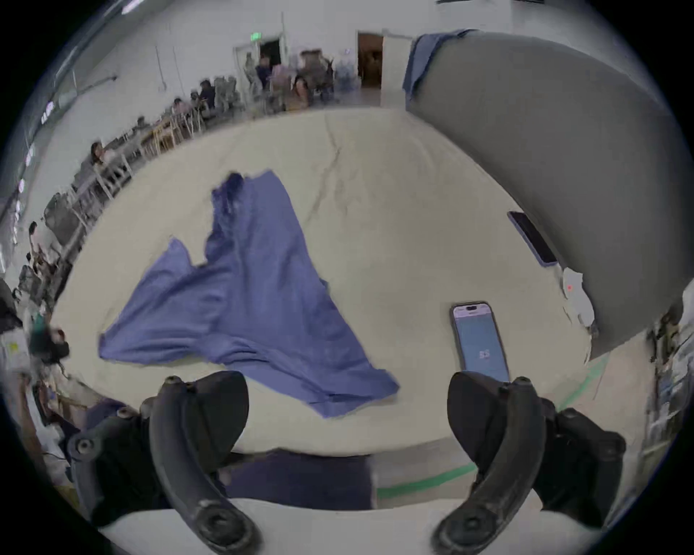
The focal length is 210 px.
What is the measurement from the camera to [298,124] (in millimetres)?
779

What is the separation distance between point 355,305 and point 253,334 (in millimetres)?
147

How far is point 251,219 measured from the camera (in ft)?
1.274

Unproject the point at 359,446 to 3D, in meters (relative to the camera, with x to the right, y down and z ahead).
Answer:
(0.015, 0.193, 0.184)

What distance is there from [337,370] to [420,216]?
12.66 inches

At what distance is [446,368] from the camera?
0.749ft

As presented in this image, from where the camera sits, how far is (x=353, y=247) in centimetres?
34.5

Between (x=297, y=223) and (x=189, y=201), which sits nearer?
(x=297, y=223)

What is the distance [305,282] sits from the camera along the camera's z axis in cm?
29.8

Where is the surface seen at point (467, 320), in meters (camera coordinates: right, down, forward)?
(0.170, 0.061, 0.255)

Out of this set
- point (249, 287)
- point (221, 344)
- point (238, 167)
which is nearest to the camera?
point (221, 344)

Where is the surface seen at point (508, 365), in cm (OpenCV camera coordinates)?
(22.9, 12.4, 21.4)

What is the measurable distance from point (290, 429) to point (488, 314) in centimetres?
31.3

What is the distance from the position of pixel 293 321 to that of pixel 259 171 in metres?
0.481

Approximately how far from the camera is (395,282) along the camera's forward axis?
30.3cm

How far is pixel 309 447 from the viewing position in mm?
183

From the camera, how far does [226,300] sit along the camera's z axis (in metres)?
0.289

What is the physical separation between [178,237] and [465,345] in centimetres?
62.6

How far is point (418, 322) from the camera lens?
0.873ft

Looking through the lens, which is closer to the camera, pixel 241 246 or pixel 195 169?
pixel 241 246

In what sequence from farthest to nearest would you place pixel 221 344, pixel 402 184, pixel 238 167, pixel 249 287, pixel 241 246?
pixel 238 167
pixel 402 184
pixel 241 246
pixel 249 287
pixel 221 344

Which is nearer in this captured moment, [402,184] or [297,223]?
[297,223]

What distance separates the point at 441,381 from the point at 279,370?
0.204 meters
